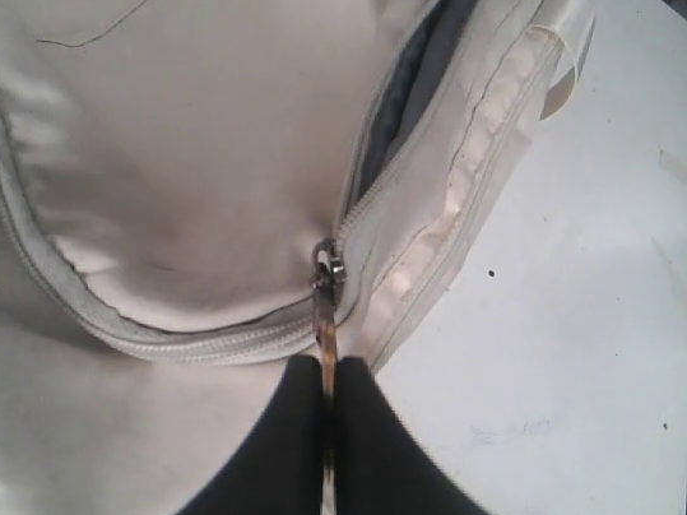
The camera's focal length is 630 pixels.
Q: how far is the point at x=676, y=403 from the point at x=643, y=460 in real life
A: about 6.1cm
Q: Q: distance between the point at x=571, y=376 and the point at x=240, y=507?
A: about 38.9cm
Q: How far back from the lens is the point at x=643, y=460?
A: about 42.4cm
Q: Give me the depth of the point at x=518, y=500.
A: about 36.8cm
Q: Determine the distance from the point at x=518, y=500 to the point at x=574, y=115.
A: about 31.8cm
Q: Which of the point at x=571, y=376 or the point at x=240, y=507 is the shorter distance from the camera?
A: the point at x=240, y=507
Q: What's the depth of the point at x=676, y=403 in this frame?
A: about 46.0cm
